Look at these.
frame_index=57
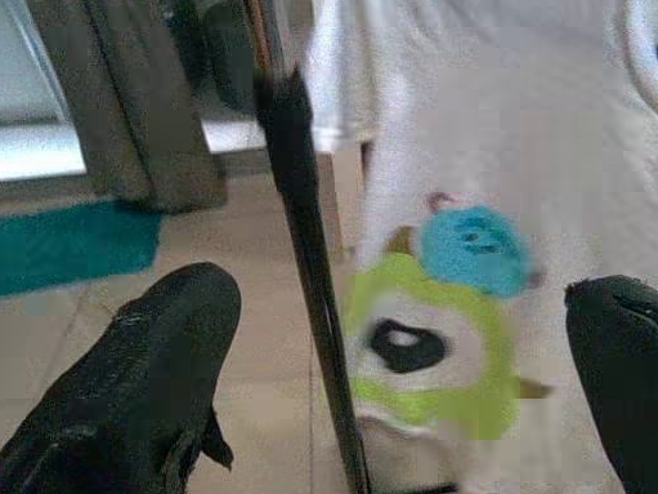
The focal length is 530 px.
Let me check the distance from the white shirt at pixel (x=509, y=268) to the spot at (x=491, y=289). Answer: Around 1 inch.
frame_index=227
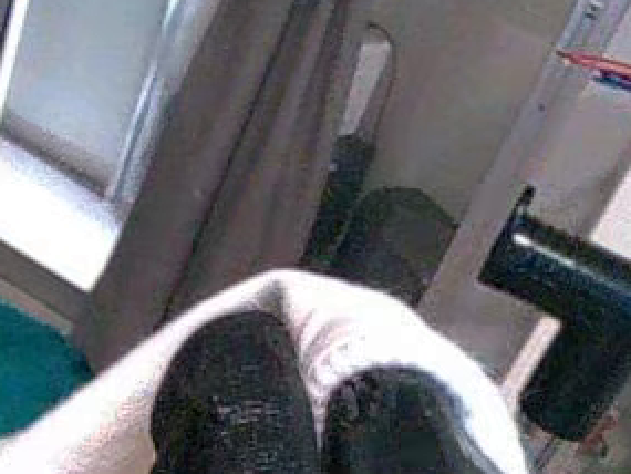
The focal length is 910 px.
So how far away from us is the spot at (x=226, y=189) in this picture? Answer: Around 53 inches.
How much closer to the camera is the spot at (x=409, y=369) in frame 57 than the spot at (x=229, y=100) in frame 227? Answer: 30 inches.
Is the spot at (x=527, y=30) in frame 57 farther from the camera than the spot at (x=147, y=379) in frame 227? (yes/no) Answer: Yes.
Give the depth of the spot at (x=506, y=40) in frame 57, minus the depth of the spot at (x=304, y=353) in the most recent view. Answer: 10 inches.
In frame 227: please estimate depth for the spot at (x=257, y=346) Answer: Around 3 inches.
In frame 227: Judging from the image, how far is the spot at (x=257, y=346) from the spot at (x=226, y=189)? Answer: Around 50 inches.
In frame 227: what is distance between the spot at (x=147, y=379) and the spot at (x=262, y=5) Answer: Around 47 inches.
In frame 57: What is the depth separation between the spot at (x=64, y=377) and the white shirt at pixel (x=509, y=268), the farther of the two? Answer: Around 14 inches.
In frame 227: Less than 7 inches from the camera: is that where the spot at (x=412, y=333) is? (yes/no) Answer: Yes.
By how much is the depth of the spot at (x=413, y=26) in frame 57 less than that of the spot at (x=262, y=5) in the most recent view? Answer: 36 inches.
